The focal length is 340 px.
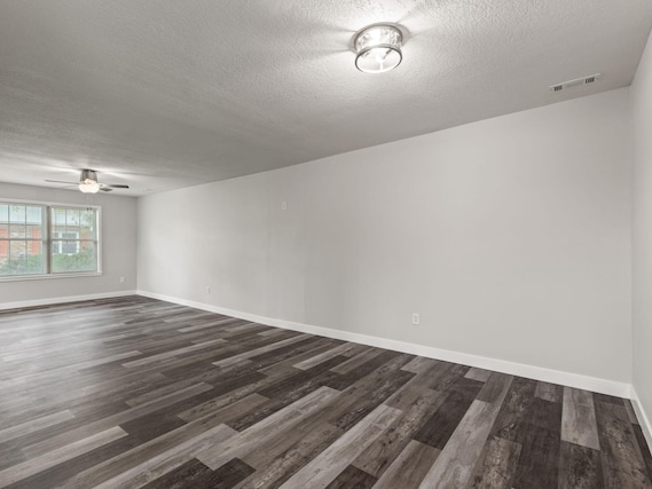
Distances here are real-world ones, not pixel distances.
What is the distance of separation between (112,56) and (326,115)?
175 cm

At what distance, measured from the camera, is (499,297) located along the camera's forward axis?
3383 millimetres

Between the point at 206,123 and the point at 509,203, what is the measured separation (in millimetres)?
3056

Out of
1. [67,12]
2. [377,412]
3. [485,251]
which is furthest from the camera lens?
[485,251]

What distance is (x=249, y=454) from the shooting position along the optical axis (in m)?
2.01

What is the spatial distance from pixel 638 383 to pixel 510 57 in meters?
2.48

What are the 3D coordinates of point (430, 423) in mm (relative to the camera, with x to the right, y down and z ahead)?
(730, 1261, 2424)

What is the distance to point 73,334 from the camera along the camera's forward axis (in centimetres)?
454

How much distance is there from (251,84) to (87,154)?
10.2ft

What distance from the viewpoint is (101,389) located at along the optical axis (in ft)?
9.32

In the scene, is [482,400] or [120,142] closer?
[482,400]

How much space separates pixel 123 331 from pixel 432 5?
5.25 meters

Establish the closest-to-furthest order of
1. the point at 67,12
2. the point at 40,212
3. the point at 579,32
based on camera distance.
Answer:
the point at 67,12 < the point at 579,32 < the point at 40,212

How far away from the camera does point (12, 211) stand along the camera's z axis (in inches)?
249

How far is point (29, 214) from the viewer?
655 cm

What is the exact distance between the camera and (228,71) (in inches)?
93.1

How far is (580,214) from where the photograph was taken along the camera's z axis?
118 inches

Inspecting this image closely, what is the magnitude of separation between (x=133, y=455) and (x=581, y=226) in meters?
3.77

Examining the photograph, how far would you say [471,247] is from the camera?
3540 millimetres

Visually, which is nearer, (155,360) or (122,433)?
(122,433)

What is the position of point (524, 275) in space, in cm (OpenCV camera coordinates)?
(185, 29, 326)

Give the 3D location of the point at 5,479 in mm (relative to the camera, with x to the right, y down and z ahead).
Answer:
(-1724, 1261, 1735)

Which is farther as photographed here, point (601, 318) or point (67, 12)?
point (601, 318)
